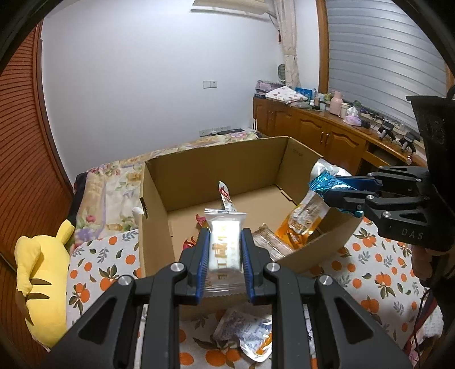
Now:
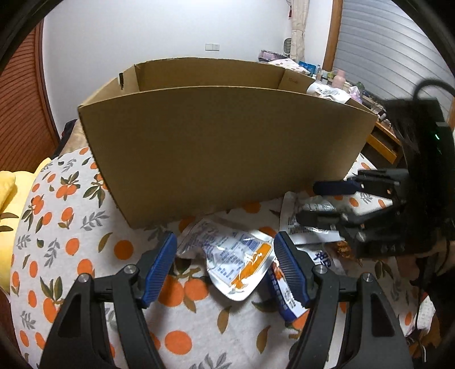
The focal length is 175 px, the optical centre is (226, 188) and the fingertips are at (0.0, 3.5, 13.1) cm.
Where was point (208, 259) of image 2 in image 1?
[240, 339]
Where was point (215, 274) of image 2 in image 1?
[245, 348]
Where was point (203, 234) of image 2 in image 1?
[235, 324]
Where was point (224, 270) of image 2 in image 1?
[251, 345]
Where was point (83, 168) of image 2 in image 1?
[118, 261]
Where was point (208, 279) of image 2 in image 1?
[240, 349]
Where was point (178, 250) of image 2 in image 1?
[219, 334]
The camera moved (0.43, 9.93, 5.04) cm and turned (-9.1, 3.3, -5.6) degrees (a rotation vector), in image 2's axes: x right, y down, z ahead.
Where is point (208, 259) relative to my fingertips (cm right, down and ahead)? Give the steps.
Same point in image 1: (240, 339)
Lens distortion: too large to triangulate
Depth ~ 11.9 cm
Right of the camera ~ -1.3 cm
Down from the camera ~ 5.1 cm
From the fingertips = (right, down, depth) - fingertips = (-1.3, 5.1, 11.9) - (0.0, 3.5, 13.1) = (-1.3, 1.6, -1.2) cm
Would closing now pinch that exact spot? maybe
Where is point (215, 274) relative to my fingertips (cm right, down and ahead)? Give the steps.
Same point in image 1: (245, 348)
Lens distortion: too large to triangulate
Depth ~ 11.1 cm
Right of the camera ~ -0.8 cm
Down from the camera ~ 6.0 cm
From the fingertips = (right, down, depth) - fingertips = (-0.8, 6.0, 11.1) - (0.0, 3.5, 13.1) = (-0.8, 2.5, -2.0) cm
Would closing now pinch that exact spot? no
